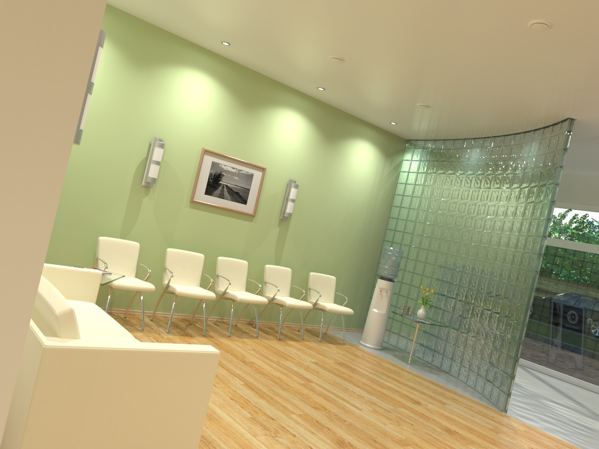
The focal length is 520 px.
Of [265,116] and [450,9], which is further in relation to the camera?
[265,116]

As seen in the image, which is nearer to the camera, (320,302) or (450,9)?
(450,9)

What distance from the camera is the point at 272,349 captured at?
6.11 meters

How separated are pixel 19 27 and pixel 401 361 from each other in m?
6.55

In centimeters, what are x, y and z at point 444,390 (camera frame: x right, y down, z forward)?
(170, 195, 609)

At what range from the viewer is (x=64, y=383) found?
88.2 inches

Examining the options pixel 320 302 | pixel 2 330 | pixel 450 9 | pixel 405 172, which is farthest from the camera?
pixel 405 172

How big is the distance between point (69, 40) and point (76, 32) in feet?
0.11

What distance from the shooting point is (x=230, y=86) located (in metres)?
6.63

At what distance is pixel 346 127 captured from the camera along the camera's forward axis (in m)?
7.93

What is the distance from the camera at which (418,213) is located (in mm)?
8291

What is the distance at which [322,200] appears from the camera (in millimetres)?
7832

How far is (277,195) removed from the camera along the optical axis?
24.0 ft

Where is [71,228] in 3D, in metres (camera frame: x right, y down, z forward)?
(-2.50, 0.05, 5.68)

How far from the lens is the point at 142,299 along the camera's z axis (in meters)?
5.67

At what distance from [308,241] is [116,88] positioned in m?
3.45

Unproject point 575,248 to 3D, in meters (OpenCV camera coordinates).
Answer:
(4.75, 0.41, 8.94)

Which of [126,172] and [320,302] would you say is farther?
[320,302]

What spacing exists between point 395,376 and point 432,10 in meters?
4.12

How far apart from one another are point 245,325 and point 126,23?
406 centimetres

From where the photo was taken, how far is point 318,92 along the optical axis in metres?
7.11

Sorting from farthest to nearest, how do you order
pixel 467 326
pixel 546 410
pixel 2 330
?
pixel 467 326
pixel 546 410
pixel 2 330

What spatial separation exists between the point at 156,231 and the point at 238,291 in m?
1.34
